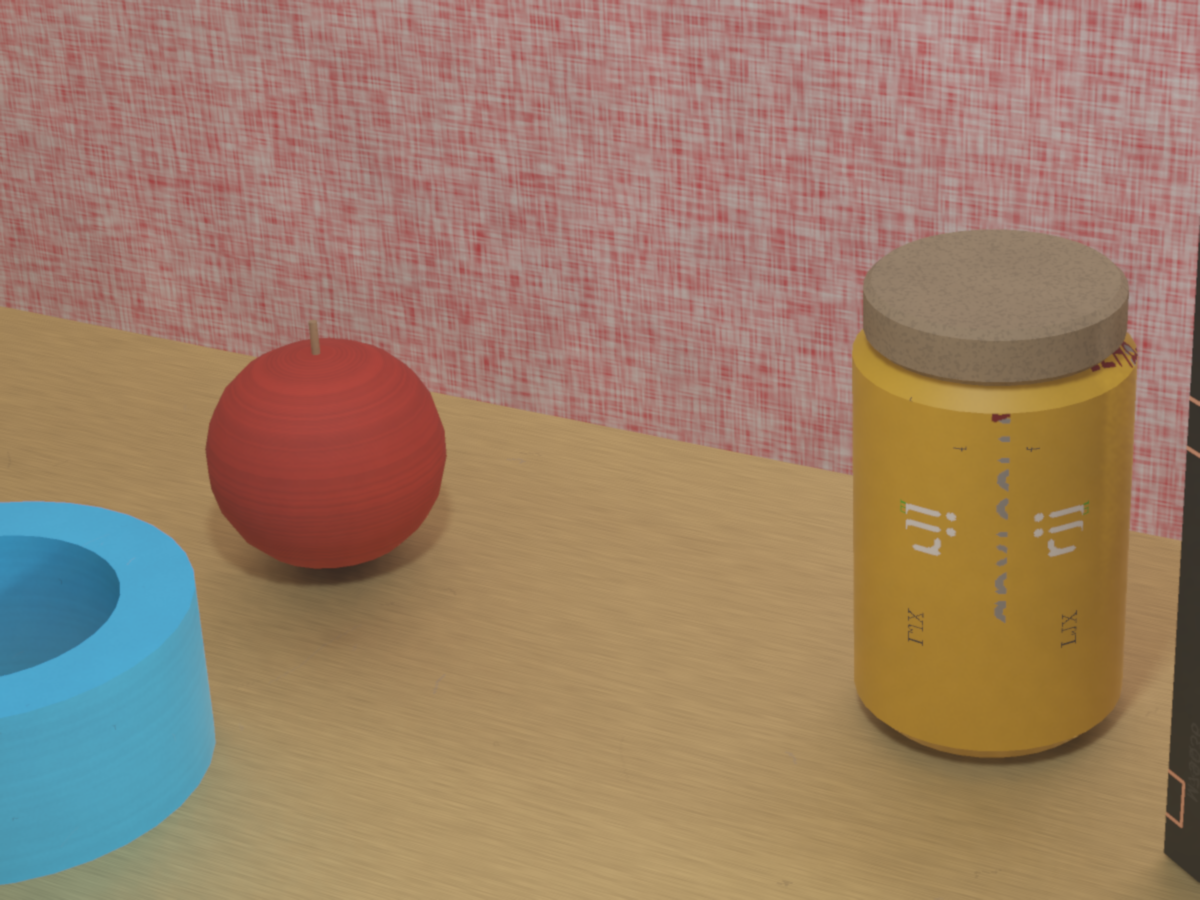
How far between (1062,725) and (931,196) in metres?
0.324

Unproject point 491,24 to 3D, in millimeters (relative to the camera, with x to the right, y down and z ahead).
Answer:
(-41, -162, 1043)

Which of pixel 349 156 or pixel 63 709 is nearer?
pixel 63 709

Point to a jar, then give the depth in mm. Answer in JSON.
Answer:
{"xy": [992, 490], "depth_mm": 669}

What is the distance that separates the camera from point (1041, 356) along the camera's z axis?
656 mm

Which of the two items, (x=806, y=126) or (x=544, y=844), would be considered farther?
(x=806, y=126)

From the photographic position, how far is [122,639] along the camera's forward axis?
69.2cm

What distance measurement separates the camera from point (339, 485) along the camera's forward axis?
0.779 metres

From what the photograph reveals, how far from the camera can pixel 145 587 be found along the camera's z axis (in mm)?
715

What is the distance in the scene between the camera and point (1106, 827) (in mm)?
682

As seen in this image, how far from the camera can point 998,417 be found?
2.163ft

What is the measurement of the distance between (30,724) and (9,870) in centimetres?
4.2

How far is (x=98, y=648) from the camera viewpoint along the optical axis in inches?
27.12

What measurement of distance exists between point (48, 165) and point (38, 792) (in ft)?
1.839

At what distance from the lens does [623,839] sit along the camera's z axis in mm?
687

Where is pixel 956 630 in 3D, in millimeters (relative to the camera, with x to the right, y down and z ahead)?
(90, 46, 689)

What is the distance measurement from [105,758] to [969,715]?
21.9 cm
